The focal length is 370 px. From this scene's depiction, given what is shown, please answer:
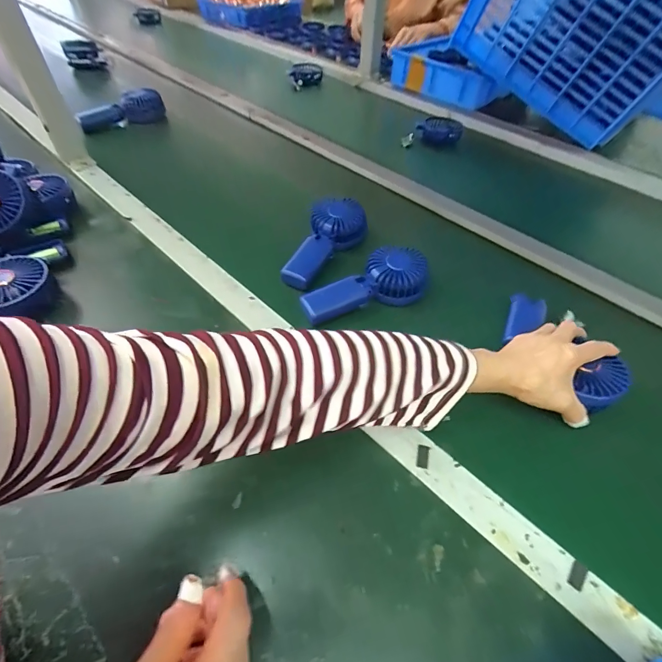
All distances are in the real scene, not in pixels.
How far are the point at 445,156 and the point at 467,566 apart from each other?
81.3 cm

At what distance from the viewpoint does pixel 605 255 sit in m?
0.940

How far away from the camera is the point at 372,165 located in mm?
675

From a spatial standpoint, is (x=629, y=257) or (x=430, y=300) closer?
(x=430, y=300)

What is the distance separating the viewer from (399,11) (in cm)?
121.6

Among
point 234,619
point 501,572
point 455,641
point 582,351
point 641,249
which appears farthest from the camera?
point 641,249

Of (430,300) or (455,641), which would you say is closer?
(455,641)

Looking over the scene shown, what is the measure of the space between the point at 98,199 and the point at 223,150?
31.7cm

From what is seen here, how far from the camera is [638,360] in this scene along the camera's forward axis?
0.520 m

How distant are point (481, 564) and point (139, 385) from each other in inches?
11.80

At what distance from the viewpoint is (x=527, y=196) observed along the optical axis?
90.8 centimetres

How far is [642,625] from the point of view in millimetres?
279

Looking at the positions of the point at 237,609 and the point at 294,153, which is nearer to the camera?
the point at 237,609

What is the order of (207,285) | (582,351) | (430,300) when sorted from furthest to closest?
1. (430,300)
2. (207,285)
3. (582,351)

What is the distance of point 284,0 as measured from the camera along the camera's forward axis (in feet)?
4.129

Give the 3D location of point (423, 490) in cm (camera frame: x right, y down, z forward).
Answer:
(8.5, 14.6, 33.6)

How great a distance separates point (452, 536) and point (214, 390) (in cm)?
24.5

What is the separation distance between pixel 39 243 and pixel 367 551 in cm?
56.3

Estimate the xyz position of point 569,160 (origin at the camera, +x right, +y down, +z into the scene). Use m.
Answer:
(0.509, -0.365, 0.782)

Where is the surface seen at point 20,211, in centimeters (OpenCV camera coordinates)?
(-41.2, -15.9, 48.6)

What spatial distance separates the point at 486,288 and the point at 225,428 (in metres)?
0.539

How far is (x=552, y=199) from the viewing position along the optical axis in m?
0.898

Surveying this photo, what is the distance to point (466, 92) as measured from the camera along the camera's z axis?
0.911 m
